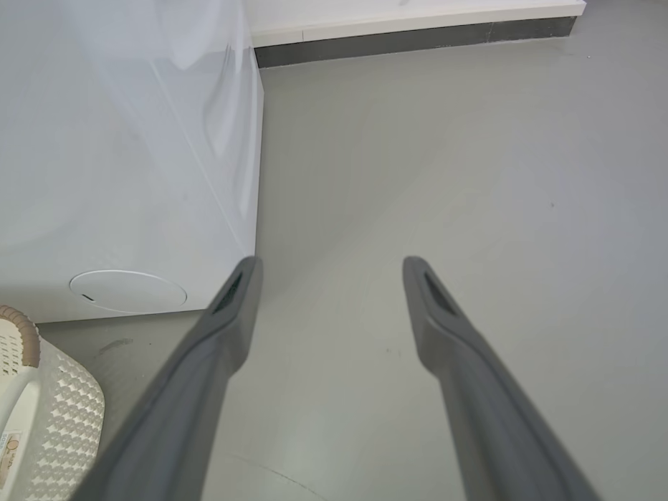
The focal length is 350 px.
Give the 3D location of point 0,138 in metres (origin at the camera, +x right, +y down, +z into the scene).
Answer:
(-0.203, -0.068, 0.204)

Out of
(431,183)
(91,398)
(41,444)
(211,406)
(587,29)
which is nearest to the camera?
(211,406)

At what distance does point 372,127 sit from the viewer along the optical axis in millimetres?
655

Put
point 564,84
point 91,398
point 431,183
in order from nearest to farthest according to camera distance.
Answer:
1. point 91,398
2. point 431,183
3. point 564,84

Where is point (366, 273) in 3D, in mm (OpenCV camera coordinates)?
(44, 30, 482)

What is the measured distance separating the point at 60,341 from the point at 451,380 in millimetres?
532

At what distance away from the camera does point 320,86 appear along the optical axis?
744 millimetres

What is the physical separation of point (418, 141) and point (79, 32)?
540 mm

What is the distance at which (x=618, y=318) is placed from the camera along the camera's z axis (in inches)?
16.52

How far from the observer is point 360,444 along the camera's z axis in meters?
0.367

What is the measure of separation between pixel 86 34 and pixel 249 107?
1.363 ft

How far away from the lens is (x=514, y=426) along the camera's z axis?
0.210 feet

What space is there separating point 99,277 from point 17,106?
0.199 metres

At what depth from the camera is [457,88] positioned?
0.701m

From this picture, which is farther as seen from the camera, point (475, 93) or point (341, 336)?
point (475, 93)

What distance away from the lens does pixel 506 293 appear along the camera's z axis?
450mm

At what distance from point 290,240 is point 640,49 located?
861 millimetres

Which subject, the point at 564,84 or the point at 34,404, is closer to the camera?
the point at 34,404

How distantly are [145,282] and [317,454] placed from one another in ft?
0.826

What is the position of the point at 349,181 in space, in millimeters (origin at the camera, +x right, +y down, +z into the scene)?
(25, -113, 580)

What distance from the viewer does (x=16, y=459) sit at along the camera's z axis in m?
0.253

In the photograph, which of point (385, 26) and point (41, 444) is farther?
point (385, 26)

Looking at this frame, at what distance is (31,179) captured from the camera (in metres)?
0.233
